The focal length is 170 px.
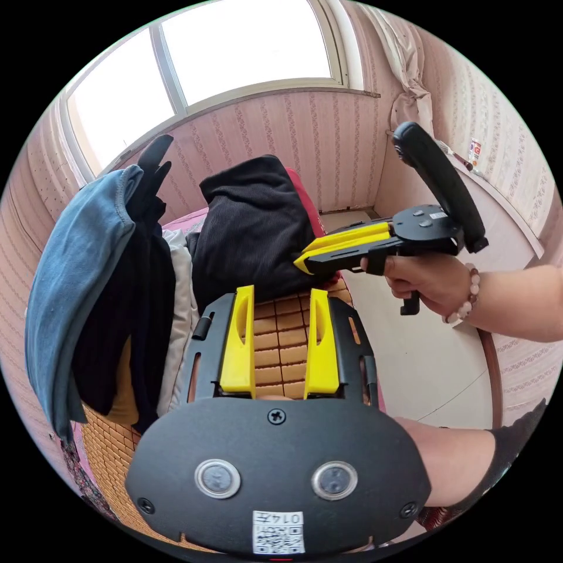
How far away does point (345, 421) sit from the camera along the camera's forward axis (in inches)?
1.70

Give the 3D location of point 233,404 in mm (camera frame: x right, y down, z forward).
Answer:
(-18, 42, 48)

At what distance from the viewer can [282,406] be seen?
0.049 metres

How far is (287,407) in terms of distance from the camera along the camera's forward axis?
0.049 meters

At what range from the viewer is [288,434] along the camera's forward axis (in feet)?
0.132

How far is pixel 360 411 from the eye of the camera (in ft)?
0.151

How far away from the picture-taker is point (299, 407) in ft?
0.160

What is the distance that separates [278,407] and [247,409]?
11mm

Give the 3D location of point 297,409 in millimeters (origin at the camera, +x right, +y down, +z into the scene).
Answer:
(4, 43, 48)

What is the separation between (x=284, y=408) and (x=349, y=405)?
24mm

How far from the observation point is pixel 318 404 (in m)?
0.050

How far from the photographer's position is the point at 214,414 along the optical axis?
44 mm

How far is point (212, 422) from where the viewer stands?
0.042 meters

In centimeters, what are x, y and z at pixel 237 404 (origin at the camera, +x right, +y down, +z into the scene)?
(-1.7, 4.2, 4.9)
